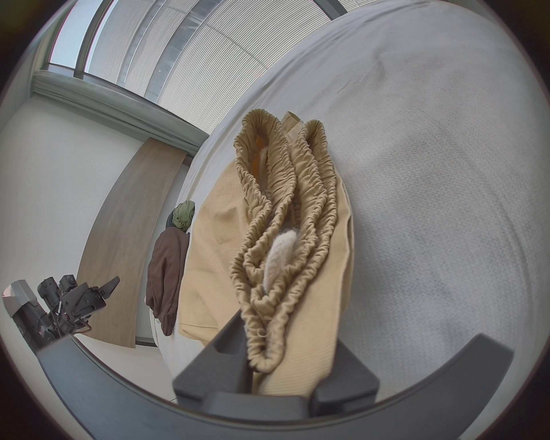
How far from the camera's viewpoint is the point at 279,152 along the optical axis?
0.098 m

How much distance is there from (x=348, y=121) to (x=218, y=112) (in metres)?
1.299

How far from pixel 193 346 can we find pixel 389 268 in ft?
0.995

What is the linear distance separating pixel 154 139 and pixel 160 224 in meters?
0.801

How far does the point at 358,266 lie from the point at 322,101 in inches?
7.58

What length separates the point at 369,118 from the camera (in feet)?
0.324

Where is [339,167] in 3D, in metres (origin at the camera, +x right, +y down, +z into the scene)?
(0.052, -0.042, 0.110)

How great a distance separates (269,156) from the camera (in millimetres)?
102

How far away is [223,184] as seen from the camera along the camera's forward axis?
18.5cm

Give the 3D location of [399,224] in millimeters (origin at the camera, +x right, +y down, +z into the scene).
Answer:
(70, 2, 68)

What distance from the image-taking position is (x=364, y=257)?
0.078 m

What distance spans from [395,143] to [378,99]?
0.195 ft

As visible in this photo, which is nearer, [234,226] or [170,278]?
[234,226]

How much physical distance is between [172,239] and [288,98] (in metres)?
0.490

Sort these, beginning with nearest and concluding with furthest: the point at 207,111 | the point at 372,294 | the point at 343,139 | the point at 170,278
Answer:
the point at 372,294, the point at 343,139, the point at 170,278, the point at 207,111

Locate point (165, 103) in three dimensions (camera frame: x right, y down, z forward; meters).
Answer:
(-0.889, -0.951, 0.837)

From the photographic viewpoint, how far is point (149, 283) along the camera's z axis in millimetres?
391

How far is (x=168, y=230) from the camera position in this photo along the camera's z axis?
462mm

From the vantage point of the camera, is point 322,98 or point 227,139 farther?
point 227,139

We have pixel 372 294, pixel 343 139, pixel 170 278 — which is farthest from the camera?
pixel 170 278

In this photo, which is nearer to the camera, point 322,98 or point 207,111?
point 322,98

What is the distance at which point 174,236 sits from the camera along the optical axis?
41.9 cm

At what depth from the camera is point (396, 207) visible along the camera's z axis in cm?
7.2
